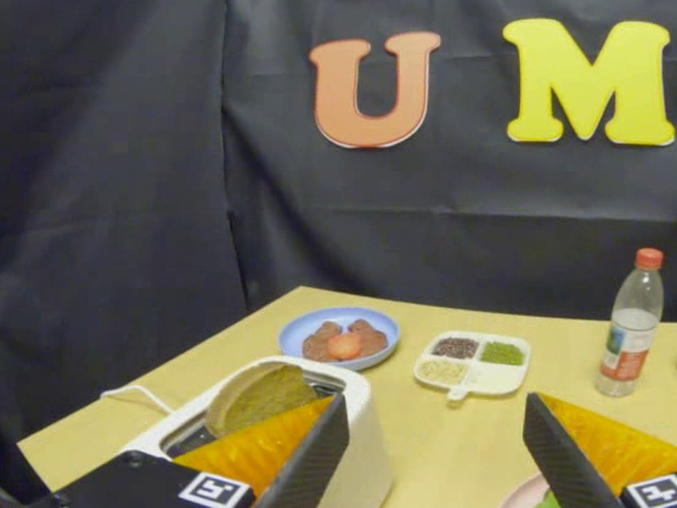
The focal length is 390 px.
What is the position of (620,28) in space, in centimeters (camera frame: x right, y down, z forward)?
(53.6, -53.8, 51.0)

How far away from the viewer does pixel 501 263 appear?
0.782 meters

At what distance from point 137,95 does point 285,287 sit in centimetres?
67.5

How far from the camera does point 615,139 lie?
0.605 metres

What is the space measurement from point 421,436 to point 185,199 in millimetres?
816

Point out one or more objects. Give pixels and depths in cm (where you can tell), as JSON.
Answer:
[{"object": "tan bread slice", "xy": [259, 395]}, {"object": "white toaster", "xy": [360, 475], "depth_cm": 25.9}, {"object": "bottle", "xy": [631, 336], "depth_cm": 36.1}]

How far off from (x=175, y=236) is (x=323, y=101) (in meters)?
0.522

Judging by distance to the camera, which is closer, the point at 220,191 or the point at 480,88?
the point at 480,88

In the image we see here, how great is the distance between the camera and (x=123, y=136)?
77.3cm

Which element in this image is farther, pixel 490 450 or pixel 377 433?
pixel 490 450

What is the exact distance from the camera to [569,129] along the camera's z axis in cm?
65.0

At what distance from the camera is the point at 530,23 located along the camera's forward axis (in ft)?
1.998

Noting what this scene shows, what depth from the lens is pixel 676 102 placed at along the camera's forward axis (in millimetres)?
505

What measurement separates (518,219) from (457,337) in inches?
12.87

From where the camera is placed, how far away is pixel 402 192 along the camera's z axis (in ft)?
2.765

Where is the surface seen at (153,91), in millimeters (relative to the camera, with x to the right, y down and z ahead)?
(-487, -423, 801)

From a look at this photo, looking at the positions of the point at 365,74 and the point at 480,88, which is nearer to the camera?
the point at 480,88

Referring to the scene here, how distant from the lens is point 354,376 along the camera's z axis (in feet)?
0.936
